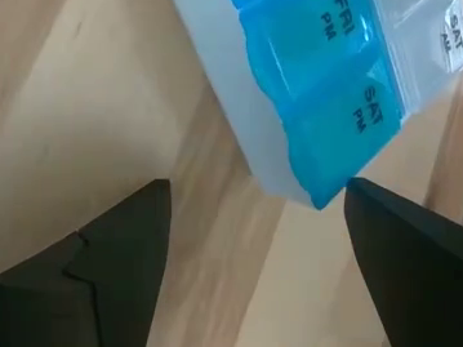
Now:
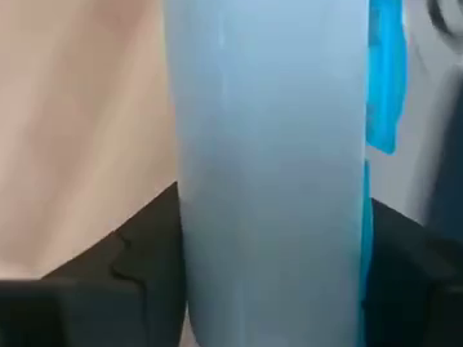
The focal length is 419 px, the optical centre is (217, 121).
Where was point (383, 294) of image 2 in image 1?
on the gripper
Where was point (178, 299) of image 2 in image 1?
on the gripper
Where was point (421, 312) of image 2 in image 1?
on the gripper
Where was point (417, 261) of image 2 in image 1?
on the gripper
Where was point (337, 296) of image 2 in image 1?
moved
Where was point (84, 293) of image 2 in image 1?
on the gripper
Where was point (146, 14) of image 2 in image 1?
out of view
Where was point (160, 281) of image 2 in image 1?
on the gripper
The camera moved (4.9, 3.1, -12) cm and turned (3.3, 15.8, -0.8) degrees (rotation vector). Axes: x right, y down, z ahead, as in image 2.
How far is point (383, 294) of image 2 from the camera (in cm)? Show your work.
In image 1: it moves with the camera, so can't triangulate
Estimated depth ≈ 7.2 cm
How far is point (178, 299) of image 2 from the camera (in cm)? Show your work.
In image 1: it moves with the camera, so can't triangulate
Estimated depth ≈ 8.0 cm
